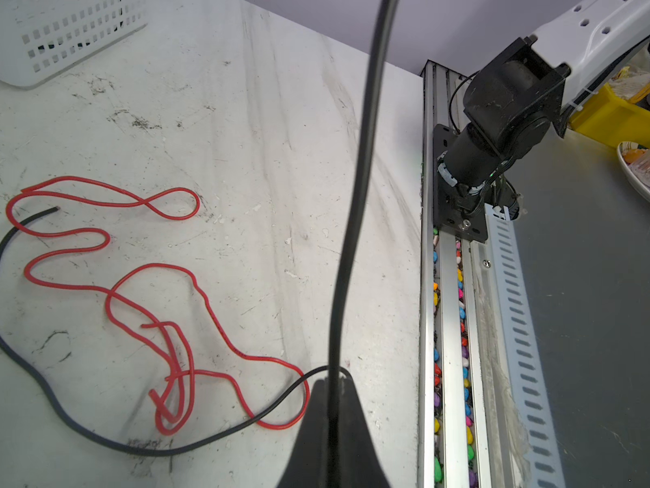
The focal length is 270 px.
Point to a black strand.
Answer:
(13, 353)

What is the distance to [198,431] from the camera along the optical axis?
185 mm

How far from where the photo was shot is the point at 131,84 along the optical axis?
12.57 inches

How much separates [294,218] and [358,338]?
0.126 metres

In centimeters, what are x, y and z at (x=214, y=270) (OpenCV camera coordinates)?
(-9.4, 2.1, 23.9)

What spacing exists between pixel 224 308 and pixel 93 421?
0.096 m

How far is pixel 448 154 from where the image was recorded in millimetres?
355

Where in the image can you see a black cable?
(367, 126)

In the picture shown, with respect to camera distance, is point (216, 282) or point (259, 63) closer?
point (216, 282)

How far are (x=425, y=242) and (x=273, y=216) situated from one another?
17.6 centimetres

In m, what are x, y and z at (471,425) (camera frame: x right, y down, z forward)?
(0.126, 0.145, 0.232)

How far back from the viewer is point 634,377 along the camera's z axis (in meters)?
0.295

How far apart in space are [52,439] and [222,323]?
106 mm

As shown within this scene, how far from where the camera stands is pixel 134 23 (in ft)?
1.158

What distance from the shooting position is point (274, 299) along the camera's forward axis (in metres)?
0.239

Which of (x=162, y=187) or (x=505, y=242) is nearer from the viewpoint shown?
(x=162, y=187)

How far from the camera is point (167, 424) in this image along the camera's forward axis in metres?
0.183

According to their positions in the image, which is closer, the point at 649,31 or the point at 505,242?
the point at 649,31

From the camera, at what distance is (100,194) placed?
9.75 inches
